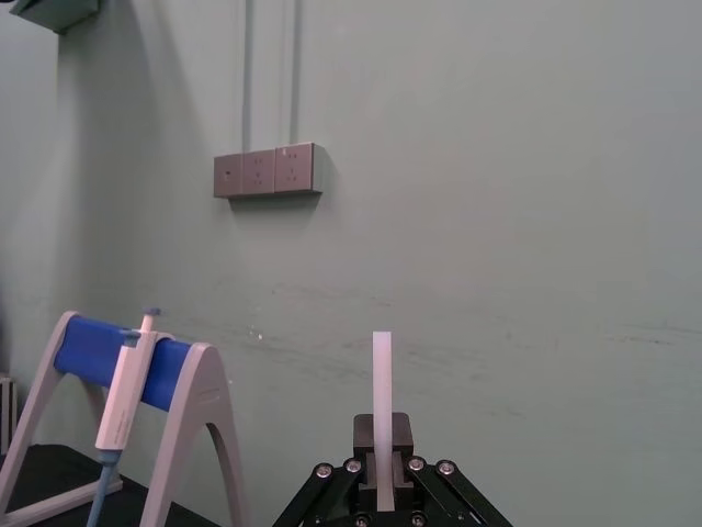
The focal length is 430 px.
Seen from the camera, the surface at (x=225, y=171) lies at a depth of 892 mm.
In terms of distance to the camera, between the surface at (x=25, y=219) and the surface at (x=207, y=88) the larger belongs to the surface at (x=25, y=219).
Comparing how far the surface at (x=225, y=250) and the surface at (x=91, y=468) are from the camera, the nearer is the surface at (x=91, y=468).
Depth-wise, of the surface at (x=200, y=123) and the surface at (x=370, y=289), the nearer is the surface at (x=370, y=289).
